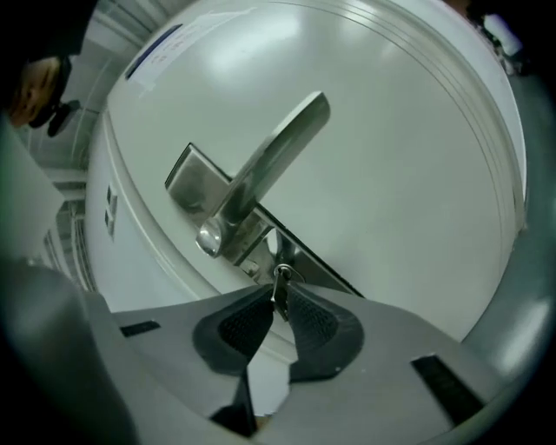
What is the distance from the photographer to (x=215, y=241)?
0.274 ft

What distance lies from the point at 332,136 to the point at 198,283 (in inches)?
12.39

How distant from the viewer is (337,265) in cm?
13.8

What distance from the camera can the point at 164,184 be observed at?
158mm

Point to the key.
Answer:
[280,283]

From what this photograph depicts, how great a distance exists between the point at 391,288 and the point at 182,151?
1.114 ft

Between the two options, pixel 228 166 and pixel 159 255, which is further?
pixel 159 255

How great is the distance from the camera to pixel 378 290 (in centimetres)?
13.6

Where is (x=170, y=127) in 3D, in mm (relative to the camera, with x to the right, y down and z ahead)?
(-172, -146, 147)

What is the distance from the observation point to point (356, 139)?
0.392 ft

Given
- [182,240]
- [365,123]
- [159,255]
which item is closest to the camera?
[365,123]

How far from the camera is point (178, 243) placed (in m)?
0.164

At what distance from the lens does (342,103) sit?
115mm

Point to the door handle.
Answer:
(274, 157)

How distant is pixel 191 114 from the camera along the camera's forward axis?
0.140 metres

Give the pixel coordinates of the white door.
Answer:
(409, 130)

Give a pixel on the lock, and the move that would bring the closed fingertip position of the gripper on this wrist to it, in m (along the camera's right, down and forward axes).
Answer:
(285, 260), offset (0.014, -0.009, 0.031)

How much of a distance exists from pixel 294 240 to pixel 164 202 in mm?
197

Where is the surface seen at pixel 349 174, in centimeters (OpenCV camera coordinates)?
(7.5, -4.8, 12.6)

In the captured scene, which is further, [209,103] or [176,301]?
[176,301]

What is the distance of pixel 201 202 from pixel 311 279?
0.513 ft

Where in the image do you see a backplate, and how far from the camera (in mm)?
[192, 183], 144 mm
